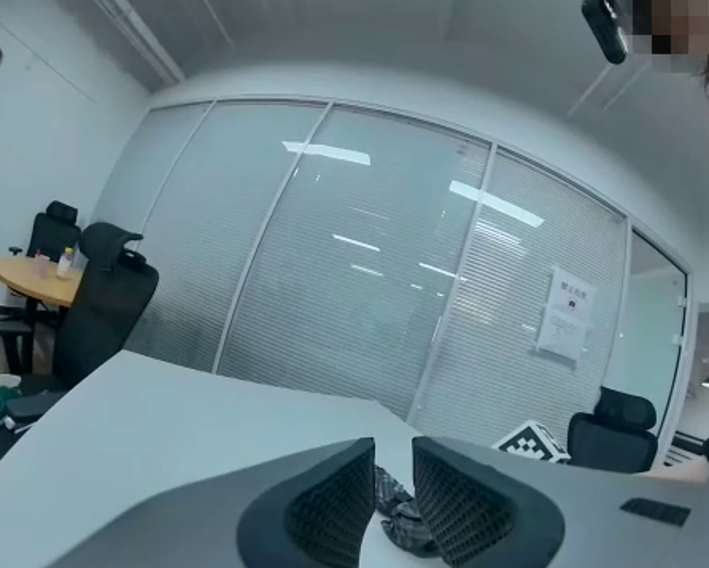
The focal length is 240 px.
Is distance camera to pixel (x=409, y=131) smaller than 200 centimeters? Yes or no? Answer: yes
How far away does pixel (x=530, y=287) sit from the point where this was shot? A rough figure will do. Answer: 106 centimeters or so.
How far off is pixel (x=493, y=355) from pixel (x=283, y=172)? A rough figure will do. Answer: About 154 centimeters apart.
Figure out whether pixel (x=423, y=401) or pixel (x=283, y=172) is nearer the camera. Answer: That would be pixel (x=423, y=401).
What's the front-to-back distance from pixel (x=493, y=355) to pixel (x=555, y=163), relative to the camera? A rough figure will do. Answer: Depth difference is 18 centimeters.
